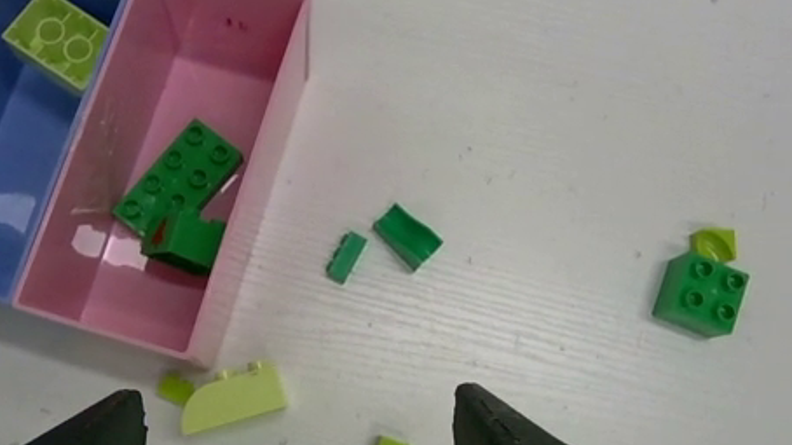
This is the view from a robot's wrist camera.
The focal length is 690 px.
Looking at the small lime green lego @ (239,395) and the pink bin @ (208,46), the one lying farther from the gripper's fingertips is the pink bin.
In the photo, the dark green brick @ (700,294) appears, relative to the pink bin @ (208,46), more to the right.
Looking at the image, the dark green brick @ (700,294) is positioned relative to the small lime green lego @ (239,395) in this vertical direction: up.
